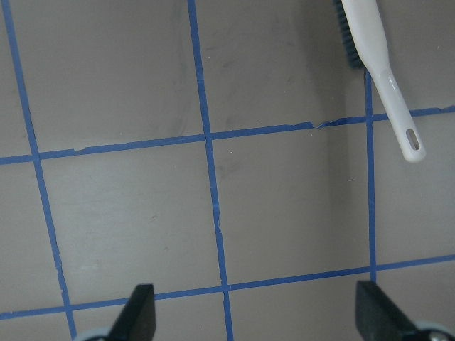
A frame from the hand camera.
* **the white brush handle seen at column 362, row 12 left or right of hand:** right
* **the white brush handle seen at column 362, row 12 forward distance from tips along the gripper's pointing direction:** 266mm
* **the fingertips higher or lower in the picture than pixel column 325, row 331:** higher
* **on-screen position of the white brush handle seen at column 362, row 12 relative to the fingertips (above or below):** above
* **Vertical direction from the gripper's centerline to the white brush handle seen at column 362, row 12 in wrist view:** up
